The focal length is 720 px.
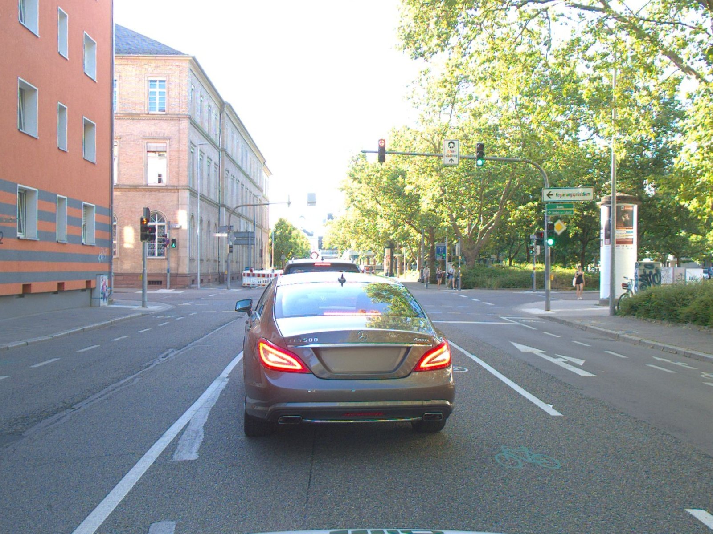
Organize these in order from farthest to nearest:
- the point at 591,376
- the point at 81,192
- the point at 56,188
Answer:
the point at 81,192
the point at 56,188
the point at 591,376

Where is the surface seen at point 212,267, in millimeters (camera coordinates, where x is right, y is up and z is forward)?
(-10708, -40, 53527)

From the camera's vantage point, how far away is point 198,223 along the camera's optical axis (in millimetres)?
44336

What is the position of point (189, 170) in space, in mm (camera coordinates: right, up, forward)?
(-10292, 5667, 44229)

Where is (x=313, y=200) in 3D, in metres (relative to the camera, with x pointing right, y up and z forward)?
(-2.88, 4.23, 47.90)

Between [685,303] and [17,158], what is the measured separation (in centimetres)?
1804

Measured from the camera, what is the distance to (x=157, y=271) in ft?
144

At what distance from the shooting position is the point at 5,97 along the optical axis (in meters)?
18.3

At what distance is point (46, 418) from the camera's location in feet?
24.6

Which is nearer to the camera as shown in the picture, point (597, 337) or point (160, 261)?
point (597, 337)

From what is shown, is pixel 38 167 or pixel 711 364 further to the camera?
pixel 38 167

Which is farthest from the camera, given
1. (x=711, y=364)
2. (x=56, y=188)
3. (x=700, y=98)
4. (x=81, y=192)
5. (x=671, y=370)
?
(x=81, y=192)

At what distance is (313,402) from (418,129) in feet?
171

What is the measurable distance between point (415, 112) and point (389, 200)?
19.6 m

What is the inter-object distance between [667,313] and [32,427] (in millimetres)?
16824

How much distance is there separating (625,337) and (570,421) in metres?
10.9

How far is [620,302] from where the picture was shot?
75.0 ft

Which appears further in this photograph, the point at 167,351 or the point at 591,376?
the point at 167,351

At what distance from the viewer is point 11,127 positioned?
61.2 ft

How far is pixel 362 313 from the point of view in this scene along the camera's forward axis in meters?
6.14

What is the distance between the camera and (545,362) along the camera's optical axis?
11.9 m

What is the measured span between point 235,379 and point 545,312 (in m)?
17.7

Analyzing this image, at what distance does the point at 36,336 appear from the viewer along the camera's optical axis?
1527 cm
